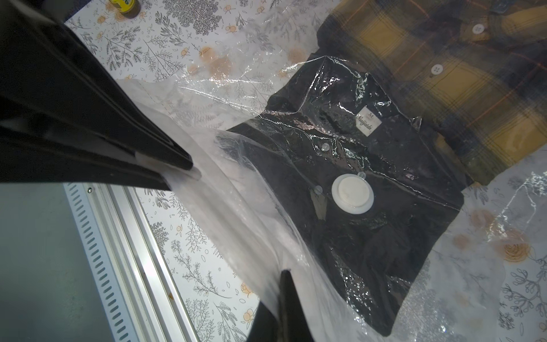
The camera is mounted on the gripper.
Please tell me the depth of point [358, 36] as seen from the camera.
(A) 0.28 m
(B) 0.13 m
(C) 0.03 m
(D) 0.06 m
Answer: A
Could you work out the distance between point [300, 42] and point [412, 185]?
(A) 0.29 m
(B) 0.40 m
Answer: A
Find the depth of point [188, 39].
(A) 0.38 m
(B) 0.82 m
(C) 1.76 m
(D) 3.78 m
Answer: A
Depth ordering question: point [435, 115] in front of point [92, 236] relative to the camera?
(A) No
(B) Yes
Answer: B
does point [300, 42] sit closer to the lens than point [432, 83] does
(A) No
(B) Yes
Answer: A
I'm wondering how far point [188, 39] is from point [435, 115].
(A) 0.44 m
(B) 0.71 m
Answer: A
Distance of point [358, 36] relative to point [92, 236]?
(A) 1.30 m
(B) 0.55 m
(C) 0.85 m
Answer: B
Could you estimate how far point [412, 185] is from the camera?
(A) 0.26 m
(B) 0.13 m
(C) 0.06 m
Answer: A
